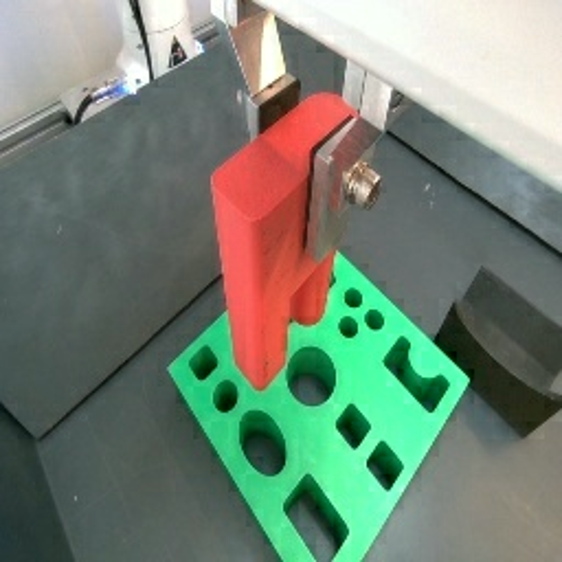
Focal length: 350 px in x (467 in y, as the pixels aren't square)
Tell me whether the surface at <88, 350> is closer to the camera than the green block at <306, 479>.
(1) No
(2) Yes
1

between the surface at <431, 347> and the surface at <312, 475> which is further from camera
(1) the surface at <431, 347>
(2) the surface at <312, 475>
1

Is the surface at <543, 341> at a shallower depth than the surface at <277, 538>?
(1) No
(2) Yes
1

